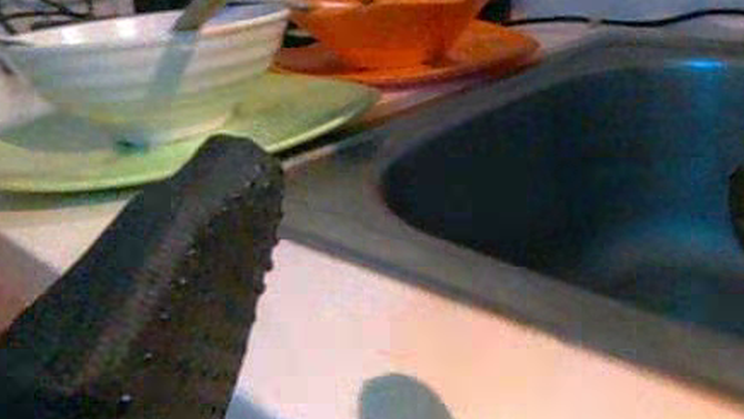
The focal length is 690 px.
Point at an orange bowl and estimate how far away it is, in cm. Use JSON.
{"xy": [409, 28], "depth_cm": 51.6}
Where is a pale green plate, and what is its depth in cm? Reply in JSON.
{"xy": [55, 154], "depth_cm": 37.3}
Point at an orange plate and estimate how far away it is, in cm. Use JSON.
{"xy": [490, 45], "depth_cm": 57.3}
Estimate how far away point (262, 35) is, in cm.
38.5
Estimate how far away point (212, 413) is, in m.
0.077
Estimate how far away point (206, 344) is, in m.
0.074
